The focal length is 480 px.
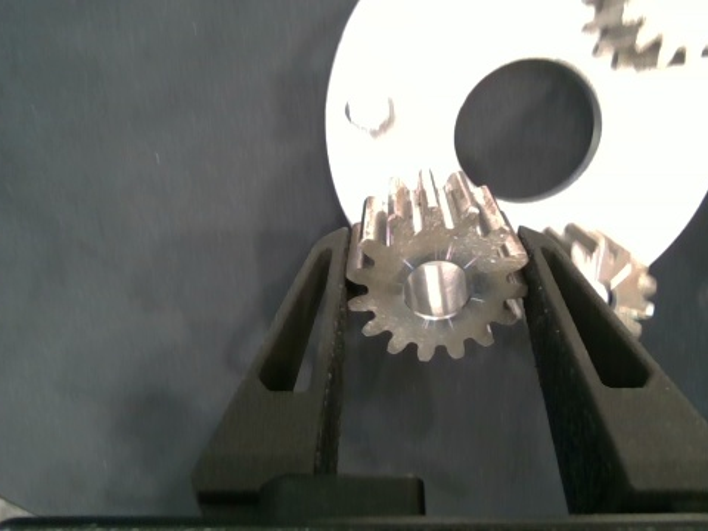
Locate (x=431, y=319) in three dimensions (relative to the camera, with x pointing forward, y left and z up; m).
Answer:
(0.111, -0.018, -0.013)

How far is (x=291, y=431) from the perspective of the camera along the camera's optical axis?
6.9 centimetres

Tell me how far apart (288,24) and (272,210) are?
64 mm

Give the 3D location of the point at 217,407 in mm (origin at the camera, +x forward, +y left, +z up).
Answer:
(216, 60, -63)

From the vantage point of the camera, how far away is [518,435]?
20.9 centimetres

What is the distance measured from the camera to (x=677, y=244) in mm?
173

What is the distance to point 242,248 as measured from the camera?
7.47 inches

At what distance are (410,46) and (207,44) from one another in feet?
0.227

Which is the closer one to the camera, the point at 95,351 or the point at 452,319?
the point at 452,319

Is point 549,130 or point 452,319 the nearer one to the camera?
point 452,319

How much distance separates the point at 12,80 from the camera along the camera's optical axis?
0.176 meters

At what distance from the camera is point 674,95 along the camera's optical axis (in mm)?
153

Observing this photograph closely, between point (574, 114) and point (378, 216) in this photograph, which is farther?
point (574, 114)

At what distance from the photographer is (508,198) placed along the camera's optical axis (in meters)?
0.174

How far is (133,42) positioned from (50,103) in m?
0.039

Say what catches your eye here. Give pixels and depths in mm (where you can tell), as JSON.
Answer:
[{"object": "smaller gear", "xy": [435, 288], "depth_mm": 107}, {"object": "white round plate", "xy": [396, 168]}, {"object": "small peg", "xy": [373, 114], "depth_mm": 149}]

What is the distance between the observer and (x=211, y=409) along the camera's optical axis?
21.7 cm

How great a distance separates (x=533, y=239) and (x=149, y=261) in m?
0.150
